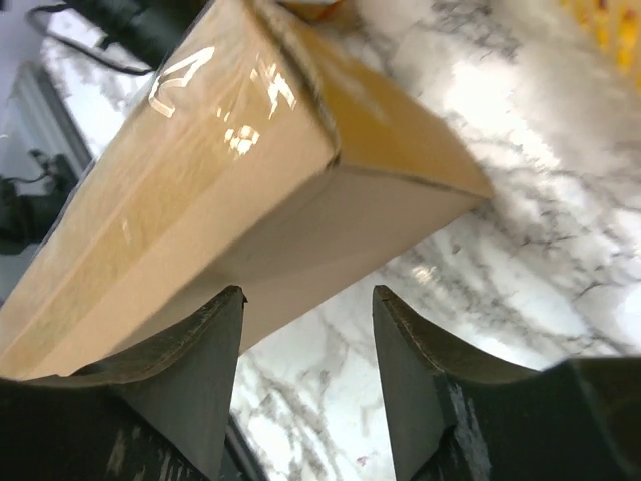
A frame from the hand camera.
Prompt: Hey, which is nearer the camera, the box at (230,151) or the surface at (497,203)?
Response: The box at (230,151)

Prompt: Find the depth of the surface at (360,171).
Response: Approximately 0.118 m

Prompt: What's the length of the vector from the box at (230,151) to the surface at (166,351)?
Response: Approximately 0.063 m

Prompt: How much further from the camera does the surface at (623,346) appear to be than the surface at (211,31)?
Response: Approximately 0.084 m

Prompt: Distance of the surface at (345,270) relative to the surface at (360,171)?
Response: Approximately 0.131 m

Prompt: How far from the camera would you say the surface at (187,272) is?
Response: Approximately 0.133 m

